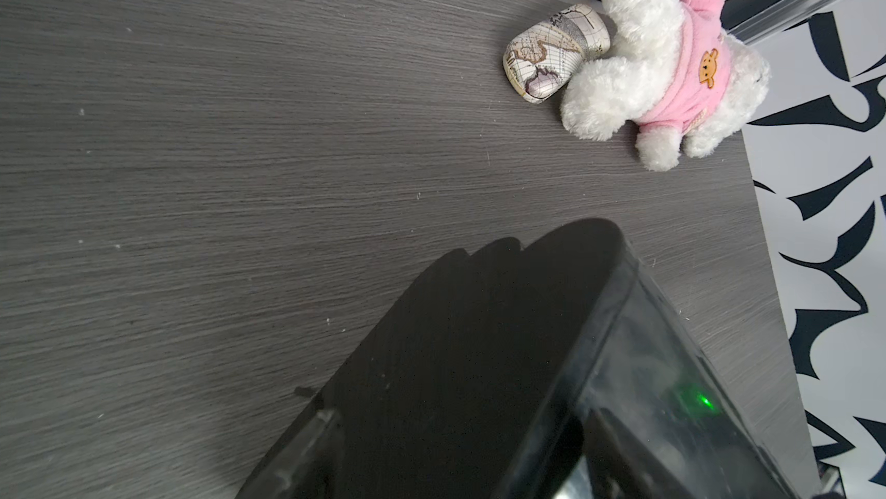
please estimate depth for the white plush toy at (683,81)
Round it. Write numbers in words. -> Thirty-eight centimetres.
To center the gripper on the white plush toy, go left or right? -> Right.
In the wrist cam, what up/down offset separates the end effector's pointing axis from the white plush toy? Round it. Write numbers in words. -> Up six centimetres.
